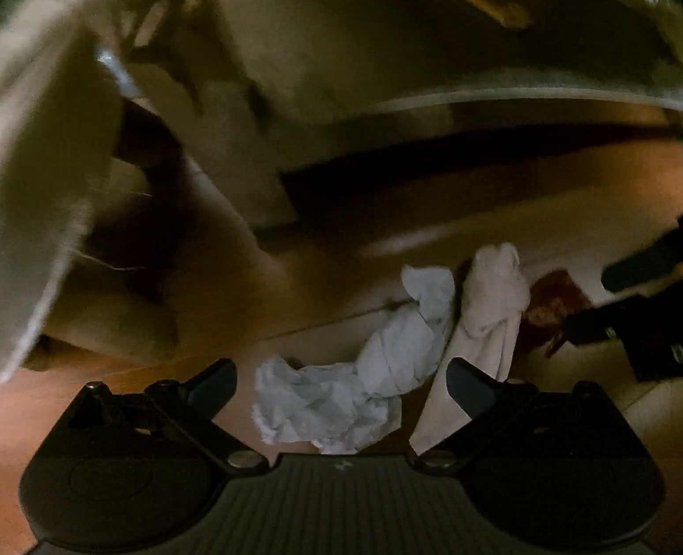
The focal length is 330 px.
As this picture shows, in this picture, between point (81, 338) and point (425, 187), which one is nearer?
point (81, 338)

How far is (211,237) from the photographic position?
0.690ft

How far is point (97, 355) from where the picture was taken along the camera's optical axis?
202mm

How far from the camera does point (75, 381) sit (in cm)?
19.7

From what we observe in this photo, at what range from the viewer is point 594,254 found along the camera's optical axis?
19.1cm

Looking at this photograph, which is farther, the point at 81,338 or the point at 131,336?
the point at 131,336

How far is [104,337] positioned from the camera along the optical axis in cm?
15.5

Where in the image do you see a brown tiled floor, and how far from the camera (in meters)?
[544, 226], 0.198 meters

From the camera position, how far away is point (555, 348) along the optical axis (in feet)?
0.602

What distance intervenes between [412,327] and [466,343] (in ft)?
0.136

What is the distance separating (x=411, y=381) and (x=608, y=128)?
29.7 cm

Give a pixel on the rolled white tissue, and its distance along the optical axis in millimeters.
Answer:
(492,297), 181 millimeters

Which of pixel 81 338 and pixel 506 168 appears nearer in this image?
pixel 81 338

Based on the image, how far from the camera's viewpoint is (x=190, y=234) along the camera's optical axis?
0.212 m

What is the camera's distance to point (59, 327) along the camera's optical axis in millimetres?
124

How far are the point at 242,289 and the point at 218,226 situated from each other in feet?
0.157

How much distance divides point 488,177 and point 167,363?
254 mm

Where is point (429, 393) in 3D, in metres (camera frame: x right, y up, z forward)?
(0.052, -0.069, 0.185)

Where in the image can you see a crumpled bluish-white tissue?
(346, 394)

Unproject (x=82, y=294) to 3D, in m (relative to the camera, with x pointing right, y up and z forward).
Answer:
(-0.135, -0.009, 0.133)
